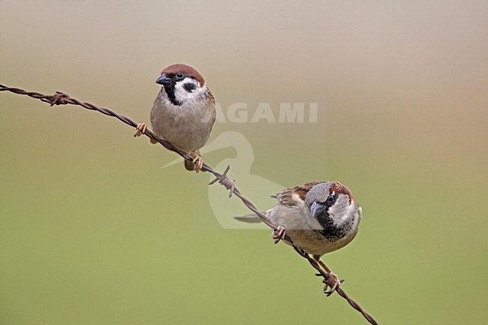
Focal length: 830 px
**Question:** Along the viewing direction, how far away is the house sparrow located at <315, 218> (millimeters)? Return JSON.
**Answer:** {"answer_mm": 446}

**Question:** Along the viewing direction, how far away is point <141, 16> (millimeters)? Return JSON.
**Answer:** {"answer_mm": 531}

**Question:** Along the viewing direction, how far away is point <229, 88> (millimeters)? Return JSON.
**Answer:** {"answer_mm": 491}

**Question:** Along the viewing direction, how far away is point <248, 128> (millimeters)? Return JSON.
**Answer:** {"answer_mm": 481}

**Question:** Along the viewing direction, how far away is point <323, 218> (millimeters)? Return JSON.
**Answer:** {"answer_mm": 446}

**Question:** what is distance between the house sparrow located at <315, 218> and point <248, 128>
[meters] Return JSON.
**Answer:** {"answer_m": 0.071}

